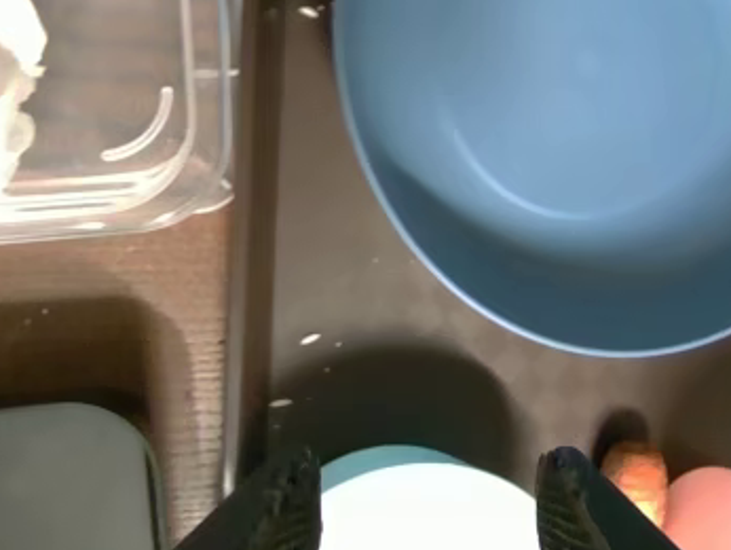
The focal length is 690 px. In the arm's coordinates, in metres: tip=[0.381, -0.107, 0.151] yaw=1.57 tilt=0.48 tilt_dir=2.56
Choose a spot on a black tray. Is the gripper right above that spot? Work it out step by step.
Black tray: pixel (370, 364)
Going straight down, the gripper lands at: (305, 308)
Offset right in the picture: about 0.024 m
Offset up in the picture: about -0.022 m
Picture right, in the arm's axes = (cos(yaw), sin(yaw)) = (cos(1.57), sin(1.57)) = (0.001, 1.000)
Picture up, in the arm's axes = (-sin(yaw), cos(yaw)) = (-1.000, 0.001)
Move = offset right * picture right + offset up * picture up = 0.024 * (0.001, 1.000) + (-0.022) * (-1.000, 0.001) = (0.022, 0.024) m
New position = tip + move = (0.381, -0.107) + (0.022, 0.024) = (0.403, -0.083) m
Distance to move = sqrt(0.022^2 + 0.024^2) = 0.033 m
Lined up (within 0.02 m)? 0.033 >= 0.02, so no
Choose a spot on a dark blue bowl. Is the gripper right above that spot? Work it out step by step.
Dark blue bowl: pixel (620, 26)
Going straight down, the gripper lands at: (305, 308)
Offset right in the picture: about 0.120 m
Offset up in the picture: about 0.106 m
Picture right, in the arm's axes = (cos(yaw), sin(yaw)) = (cos(1.57), sin(1.57)) = (0.001, 1.000)
Picture up, in the arm's axes = (-sin(yaw), cos(yaw)) = (-1.000, 0.001)
Move = offset right * picture right + offset up * picture up = 0.120 * (0.001, 1.000) + 0.106 * (-1.000, 0.001) = (-0.106, 0.120) m
New position = tip + move = (0.381, -0.107) + (-0.106, 0.120) = (0.275, 0.013) m
Distance to move = sqrt((-0.106)^2 + 0.120^2) = 0.160 m
Lined up (within 0.02 m)? 0.160 >= 0.02, so no
